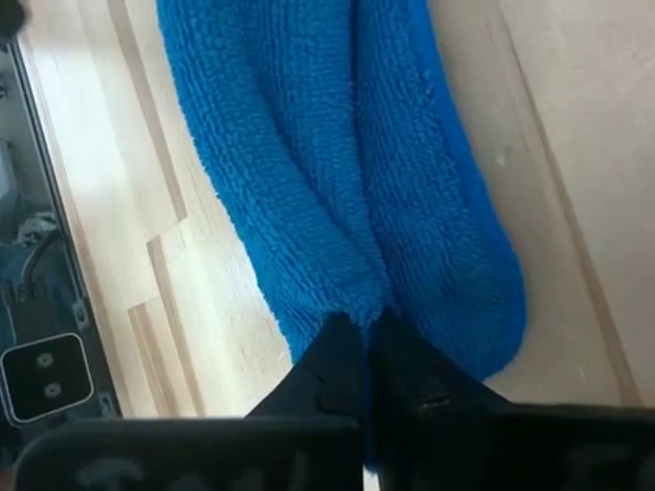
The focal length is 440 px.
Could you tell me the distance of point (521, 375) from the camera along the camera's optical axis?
3.85 inches

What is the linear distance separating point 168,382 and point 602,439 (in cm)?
21.4

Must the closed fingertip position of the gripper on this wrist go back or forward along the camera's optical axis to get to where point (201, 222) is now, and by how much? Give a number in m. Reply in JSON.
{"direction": "forward", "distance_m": 0.065}

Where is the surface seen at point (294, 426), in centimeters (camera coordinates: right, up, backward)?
(-0.3, -1.4, -3.6)

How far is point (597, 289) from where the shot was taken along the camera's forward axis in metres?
0.086

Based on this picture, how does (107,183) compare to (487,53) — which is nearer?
(487,53)

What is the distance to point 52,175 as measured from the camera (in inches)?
11.29

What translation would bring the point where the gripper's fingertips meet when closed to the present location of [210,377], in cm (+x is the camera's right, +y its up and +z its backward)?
(-5.6, -3.7, -7.9)

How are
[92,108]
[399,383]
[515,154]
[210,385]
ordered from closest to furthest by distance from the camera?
[399,383] → [515,154] → [210,385] → [92,108]

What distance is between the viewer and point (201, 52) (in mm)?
106

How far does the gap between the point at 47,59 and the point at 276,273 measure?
0.251 metres

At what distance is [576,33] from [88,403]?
0.297 metres

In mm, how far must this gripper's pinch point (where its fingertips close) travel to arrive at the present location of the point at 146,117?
139

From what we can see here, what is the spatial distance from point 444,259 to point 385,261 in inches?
0.56

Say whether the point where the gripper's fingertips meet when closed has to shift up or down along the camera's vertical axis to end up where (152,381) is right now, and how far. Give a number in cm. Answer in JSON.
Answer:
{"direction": "down", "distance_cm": 5.3}

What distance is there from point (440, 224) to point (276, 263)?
39 mm

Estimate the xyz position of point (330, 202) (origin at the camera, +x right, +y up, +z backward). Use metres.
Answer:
(0.001, 0.010, -0.108)

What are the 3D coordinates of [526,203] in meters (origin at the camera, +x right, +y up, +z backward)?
(0.040, 0.008, -0.092)

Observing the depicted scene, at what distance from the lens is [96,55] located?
0.705ft

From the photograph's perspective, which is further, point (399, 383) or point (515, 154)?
point (515, 154)

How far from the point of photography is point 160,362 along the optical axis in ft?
0.721

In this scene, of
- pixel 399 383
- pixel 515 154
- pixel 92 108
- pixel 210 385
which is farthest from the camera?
pixel 92 108

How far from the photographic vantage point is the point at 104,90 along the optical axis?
215mm

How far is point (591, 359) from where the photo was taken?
89 mm

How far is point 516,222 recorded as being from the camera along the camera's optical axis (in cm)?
9.4

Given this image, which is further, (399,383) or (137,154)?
(137,154)

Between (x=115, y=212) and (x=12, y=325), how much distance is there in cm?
10.8
